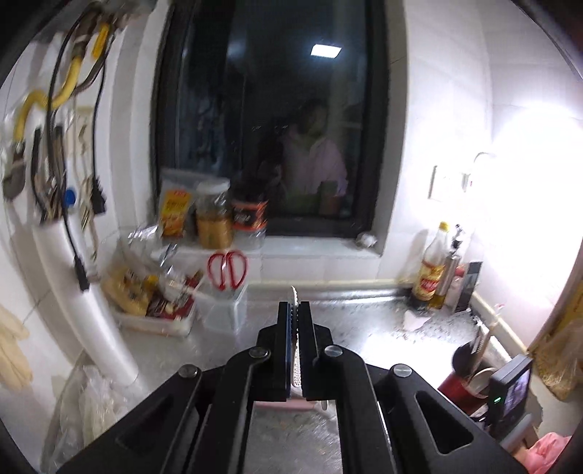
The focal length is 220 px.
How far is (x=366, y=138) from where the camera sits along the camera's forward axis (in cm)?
52.3

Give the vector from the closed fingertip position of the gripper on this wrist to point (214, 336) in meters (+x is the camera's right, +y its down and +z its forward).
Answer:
(-0.163, 0.152, 0.306)

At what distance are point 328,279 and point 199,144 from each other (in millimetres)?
503

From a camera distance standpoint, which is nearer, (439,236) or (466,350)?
(466,350)

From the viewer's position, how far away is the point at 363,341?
448 mm

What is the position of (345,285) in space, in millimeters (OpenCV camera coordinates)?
(142, 93, 566)

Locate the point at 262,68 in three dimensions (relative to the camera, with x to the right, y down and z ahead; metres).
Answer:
(-0.076, -0.486, 0.447)

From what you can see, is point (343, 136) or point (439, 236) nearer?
point (439, 236)

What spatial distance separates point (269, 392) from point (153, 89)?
65.7cm

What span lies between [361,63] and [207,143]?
0.493 metres

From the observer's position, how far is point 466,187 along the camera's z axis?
1.490ft

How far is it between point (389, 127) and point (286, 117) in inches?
10.70

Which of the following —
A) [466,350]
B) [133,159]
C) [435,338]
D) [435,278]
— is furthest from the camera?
[435,278]

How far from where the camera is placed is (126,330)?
396 mm

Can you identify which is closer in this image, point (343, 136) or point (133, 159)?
point (133, 159)

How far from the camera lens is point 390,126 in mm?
471

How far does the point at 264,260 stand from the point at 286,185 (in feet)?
0.726

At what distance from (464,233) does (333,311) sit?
49.2 centimetres

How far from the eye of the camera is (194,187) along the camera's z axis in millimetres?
515

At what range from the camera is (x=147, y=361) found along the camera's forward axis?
340 millimetres

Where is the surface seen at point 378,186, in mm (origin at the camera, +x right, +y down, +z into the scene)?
(243, -173, 565)

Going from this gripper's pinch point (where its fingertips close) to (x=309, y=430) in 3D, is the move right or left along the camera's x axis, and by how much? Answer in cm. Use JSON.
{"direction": "right", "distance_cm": 3.0}

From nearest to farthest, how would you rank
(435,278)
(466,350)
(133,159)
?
(466,350), (133,159), (435,278)

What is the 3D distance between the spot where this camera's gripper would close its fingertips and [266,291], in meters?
0.423

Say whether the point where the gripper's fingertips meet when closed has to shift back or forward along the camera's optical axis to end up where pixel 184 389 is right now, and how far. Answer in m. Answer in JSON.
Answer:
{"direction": "back", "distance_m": 0.076}

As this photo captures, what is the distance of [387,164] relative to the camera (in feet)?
1.669

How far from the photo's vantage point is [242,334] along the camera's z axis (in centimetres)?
45.2
